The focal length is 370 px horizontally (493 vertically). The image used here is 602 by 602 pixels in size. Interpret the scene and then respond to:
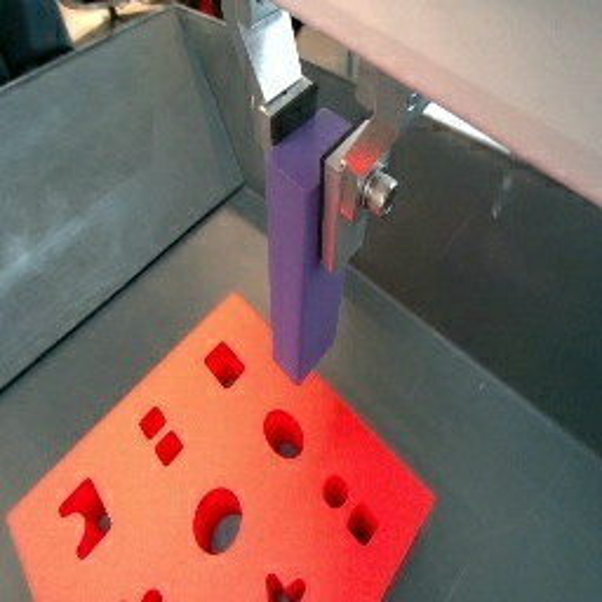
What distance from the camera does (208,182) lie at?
505 mm

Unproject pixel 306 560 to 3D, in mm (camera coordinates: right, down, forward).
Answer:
(9, 132, 247)

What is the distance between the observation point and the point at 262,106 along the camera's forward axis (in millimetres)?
129

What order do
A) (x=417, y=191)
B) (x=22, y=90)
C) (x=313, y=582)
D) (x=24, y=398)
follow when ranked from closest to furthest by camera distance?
(x=313, y=582), (x=417, y=191), (x=24, y=398), (x=22, y=90)

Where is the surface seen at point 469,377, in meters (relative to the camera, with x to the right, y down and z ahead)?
(0.173, 0.057, 0.362)

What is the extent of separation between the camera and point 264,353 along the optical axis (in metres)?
0.332

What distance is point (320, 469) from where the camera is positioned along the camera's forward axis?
10.91 inches

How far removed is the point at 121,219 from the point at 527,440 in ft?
1.549

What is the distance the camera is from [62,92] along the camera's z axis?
43.0 cm

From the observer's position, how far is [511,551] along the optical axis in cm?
28.6

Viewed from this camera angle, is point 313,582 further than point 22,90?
No

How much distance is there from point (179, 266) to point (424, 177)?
0.970ft

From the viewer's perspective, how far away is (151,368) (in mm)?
389

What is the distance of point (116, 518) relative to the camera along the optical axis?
26.8cm

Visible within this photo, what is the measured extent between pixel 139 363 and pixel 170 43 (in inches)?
12.91

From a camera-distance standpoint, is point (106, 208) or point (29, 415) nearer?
point (29, 415)

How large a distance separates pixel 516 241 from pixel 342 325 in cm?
17.5

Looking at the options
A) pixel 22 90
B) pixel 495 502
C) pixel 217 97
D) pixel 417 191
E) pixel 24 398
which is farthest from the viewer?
pixel 217 97

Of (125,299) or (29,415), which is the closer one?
(29,415)

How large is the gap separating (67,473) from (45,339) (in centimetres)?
16.7

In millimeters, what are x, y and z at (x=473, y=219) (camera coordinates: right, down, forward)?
(158, -53, 321)

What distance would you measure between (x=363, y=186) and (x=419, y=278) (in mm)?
285

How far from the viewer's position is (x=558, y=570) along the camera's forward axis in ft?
0.912
